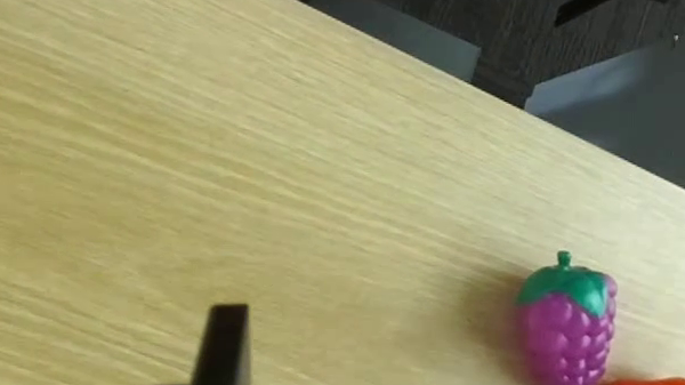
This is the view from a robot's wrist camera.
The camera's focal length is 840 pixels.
Could you check if the point at <91, 347> is closer to the camera than 28 centimeters? True or false? -> false
how far away is the point at <219, 153> from the point at <13, 373>
(Unit: centimetres) -> 13.1 centimeters
how far is it the point at <183, 294> to the point at <91, 347>
(Unit: centimetres) -> 4.6 centimeters
Say the depth of the point at <168, 30>. (Unit: centimetres) -> 38.1 centimeters
Depth-wise, which is further back, the point at <219, 153> or the point at <604, 73>? -> the point at <604, 73>
What's the camera depth reading for the point at <625, 243> (centimetres)? -> 46.1 centimeters
If I'm looking through this camera, how far away is the point at <13, 373> (centimetres)? -> 35.0 centimeters
